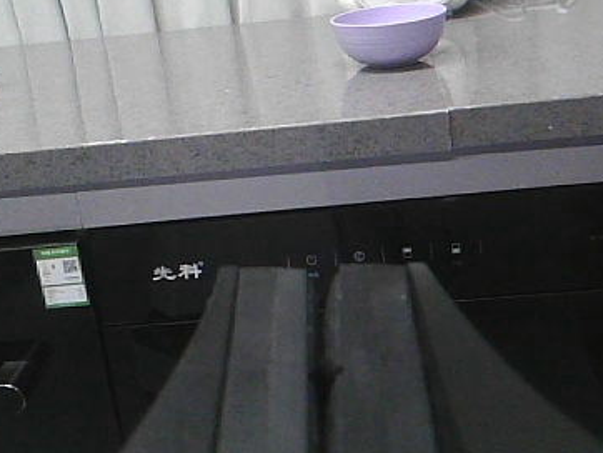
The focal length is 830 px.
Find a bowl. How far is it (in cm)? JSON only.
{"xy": [393, 34], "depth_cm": 89.2}
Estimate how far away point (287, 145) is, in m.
0.77
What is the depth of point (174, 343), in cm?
84.6
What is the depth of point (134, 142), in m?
0.78
